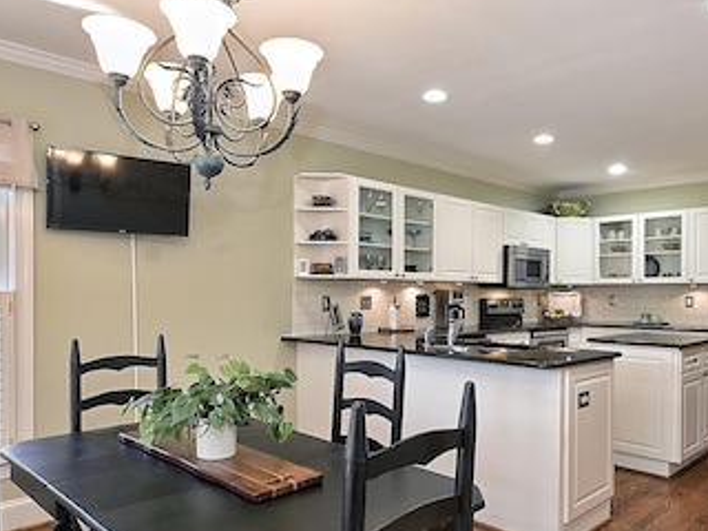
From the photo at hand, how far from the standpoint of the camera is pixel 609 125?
14.0 feet

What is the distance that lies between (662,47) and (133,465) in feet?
9.88

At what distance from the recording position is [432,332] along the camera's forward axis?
5086mm

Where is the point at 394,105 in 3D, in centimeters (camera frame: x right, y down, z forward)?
(30, -106, 400)

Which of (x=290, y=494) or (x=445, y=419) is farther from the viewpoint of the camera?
(x=445, y=419)

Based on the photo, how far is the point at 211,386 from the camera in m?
1.79

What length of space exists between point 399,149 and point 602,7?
8.86 feet

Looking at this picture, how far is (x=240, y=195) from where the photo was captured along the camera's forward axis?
4089 mm

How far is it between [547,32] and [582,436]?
2033mm

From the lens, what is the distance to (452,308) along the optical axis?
5.47 meters

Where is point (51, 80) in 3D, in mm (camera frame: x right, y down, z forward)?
(-1606, -984, 3384)

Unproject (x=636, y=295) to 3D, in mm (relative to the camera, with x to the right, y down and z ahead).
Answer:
(3192, 345, 6376)

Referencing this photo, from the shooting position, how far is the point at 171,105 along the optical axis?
2.33 meters

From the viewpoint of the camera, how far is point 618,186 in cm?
648

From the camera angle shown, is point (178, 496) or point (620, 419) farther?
point (620, 419)

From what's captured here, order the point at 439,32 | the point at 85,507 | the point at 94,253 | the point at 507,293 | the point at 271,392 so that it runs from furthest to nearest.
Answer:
the point at 507,293 > the point at 94,253 > the point at 439,32 > the point at 271,392 > the point at 85,507

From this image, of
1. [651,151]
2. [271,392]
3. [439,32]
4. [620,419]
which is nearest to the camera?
[271,392]

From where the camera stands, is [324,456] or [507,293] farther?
[507,293]

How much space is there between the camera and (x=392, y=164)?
5201 millimetres

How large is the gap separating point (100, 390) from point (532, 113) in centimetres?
327

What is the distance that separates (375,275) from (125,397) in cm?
236

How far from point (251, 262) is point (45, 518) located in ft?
6.26

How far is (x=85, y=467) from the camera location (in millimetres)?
1854
